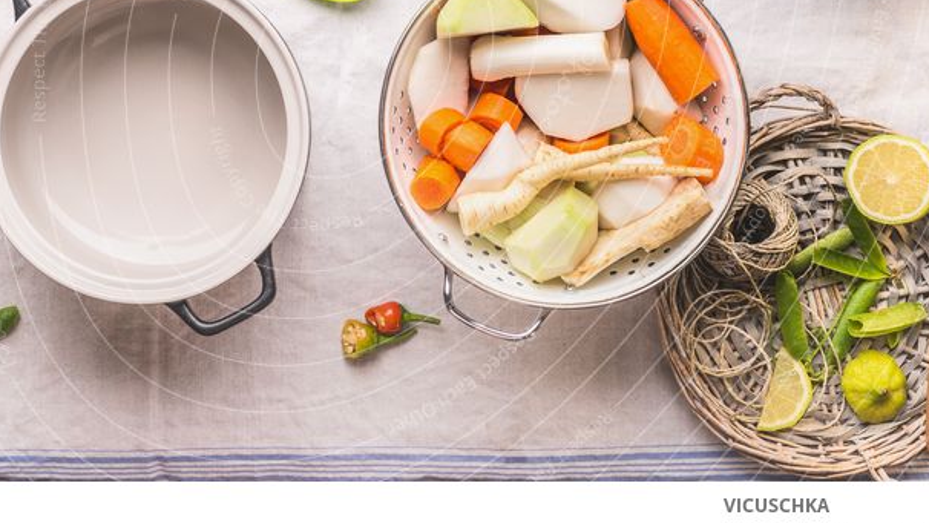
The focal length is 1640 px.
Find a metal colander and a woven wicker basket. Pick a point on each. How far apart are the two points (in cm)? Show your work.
Metal colander: pixel (486, 253), depth ≈ 108.2 cm
Woven wicker basket: pixel (742, 313), depth ≈ 112.8 cm
Offset in the image plane ≈ 18.6 cm
Depth offset = 112.8 - 108.2 = 4.6 cm
Distance = sqrt(offset in the image plane^2 + depth offset^2) = sqrt(18.6^2 + 4.6^2) = 19.2 cm
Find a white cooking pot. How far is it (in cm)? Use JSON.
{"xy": [143, 134], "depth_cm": 112.5}
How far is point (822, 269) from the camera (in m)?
1.144
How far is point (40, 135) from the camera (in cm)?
110.0
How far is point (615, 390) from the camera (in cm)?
115.6
